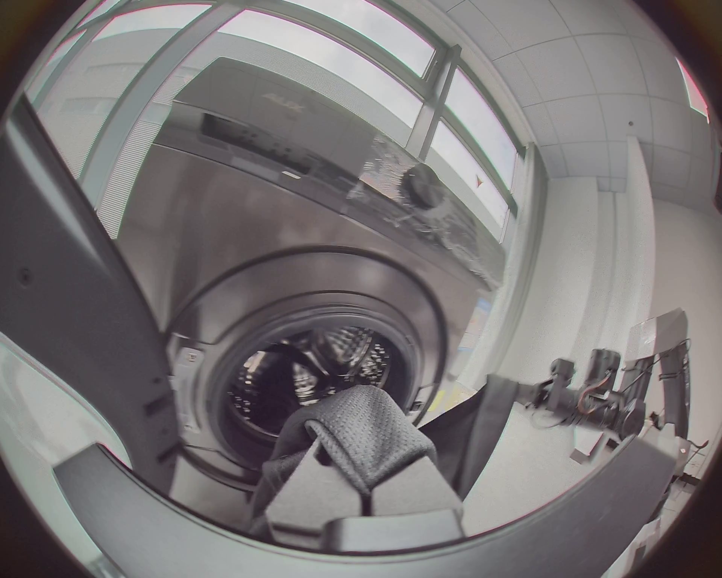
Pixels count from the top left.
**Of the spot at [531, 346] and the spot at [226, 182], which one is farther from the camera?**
spot at [531, 346]

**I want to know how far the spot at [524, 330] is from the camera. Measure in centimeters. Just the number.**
184.9

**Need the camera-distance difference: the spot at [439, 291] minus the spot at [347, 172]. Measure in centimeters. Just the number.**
10.7

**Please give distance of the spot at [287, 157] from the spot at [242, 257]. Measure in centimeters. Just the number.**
10.4

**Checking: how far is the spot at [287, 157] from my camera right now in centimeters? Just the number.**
15.5

